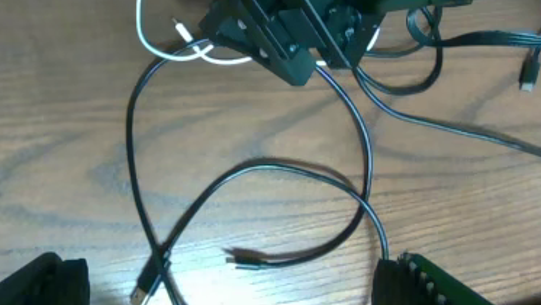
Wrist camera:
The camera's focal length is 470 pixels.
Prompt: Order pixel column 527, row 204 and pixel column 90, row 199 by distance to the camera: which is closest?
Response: Pixel column 90, row 199.

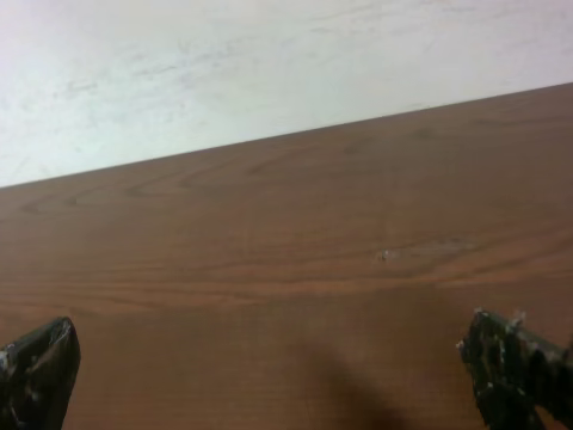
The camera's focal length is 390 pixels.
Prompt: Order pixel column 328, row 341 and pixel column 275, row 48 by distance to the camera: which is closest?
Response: Pixel column 328, row 341.

